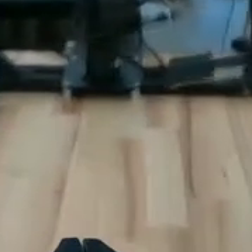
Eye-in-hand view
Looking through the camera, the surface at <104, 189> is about 52.6 centimetres away.
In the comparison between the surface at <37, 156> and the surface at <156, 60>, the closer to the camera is the surface at <37, 156>.
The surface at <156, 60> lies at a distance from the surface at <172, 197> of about 36.1 centimetres.
